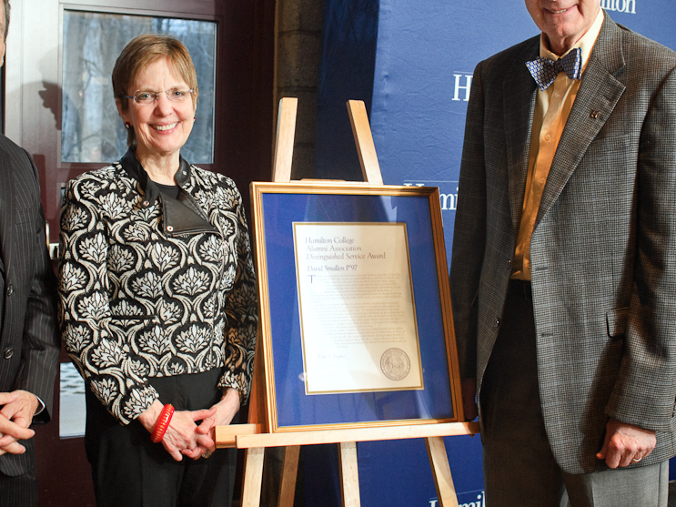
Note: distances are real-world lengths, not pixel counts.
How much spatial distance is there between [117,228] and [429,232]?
28.9 inches

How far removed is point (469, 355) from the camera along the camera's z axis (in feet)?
5.94

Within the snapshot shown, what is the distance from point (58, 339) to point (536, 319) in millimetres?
1008

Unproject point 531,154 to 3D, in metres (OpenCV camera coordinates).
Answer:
(0.41, -0.21, 1.62)

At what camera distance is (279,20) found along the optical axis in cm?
269

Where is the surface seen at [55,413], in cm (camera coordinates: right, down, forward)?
(-97, 55, 259)

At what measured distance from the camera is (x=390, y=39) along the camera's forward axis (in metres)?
2.32

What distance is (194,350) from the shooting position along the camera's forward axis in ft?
5.30

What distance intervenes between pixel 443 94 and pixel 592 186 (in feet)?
3.37

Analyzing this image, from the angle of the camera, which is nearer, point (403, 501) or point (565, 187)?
point (565, 187)

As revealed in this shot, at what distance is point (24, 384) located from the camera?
1522 millimetres

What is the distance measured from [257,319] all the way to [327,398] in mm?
237

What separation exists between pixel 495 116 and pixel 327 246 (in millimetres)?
471

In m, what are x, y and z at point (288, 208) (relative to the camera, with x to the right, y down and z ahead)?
(-0.11, -0.10, 1.71)

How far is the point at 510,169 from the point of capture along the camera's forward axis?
1628 mm

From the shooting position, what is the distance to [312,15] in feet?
8.62

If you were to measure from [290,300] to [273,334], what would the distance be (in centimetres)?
8

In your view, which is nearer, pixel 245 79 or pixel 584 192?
pixel 584 192

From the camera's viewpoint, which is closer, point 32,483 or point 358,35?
point 32,483

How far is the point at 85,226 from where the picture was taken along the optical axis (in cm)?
155

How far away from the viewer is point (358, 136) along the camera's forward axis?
6.25 feet
